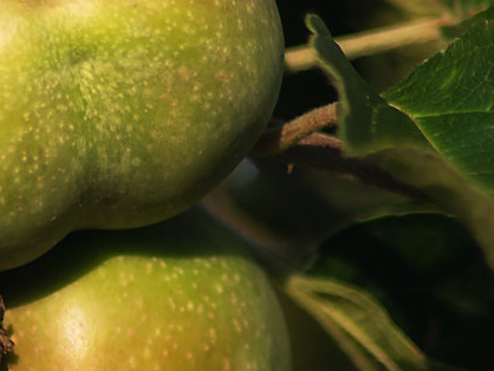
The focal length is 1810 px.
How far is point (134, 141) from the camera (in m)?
0.22
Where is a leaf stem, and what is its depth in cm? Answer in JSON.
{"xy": [371, 43], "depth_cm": 27.2}
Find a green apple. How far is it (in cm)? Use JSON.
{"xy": [13, 21], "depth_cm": 21.4}
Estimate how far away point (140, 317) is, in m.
0.24
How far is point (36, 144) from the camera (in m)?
0.22
